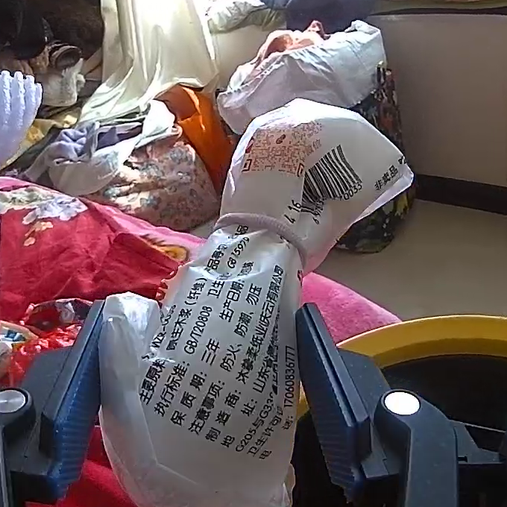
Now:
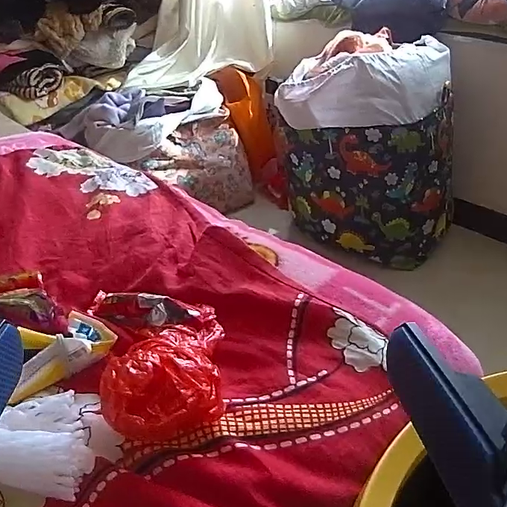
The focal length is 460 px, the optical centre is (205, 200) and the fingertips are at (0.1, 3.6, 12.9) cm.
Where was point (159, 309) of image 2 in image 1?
[69, 309]
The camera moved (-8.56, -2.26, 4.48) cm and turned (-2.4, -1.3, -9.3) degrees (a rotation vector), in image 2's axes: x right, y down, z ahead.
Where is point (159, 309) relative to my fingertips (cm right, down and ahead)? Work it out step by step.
Match in image 1: (69, 309)
Lens distortion: too large to triangulate
Estimated depth ≈ 32.8 cm
Right of the camera ≈ -3.3 cm
Down from the camera ≈ 8.0 cm
From the fingertips = (right, down, depth) - fingertips = (-3.3, 8.0, 32.8) - (0.1, 3.6, 12.9) = (-3.4, 4.4, 19.9) cm
Between the fingers? no
